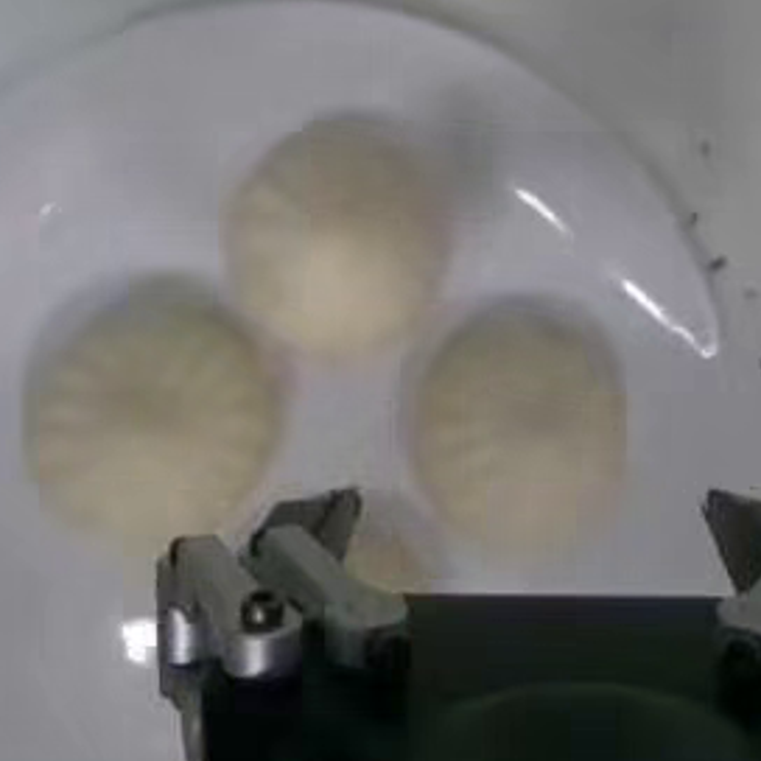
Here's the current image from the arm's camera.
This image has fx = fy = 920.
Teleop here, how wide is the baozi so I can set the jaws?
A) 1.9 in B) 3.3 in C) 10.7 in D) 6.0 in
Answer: B)
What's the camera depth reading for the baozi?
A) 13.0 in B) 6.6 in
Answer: A)
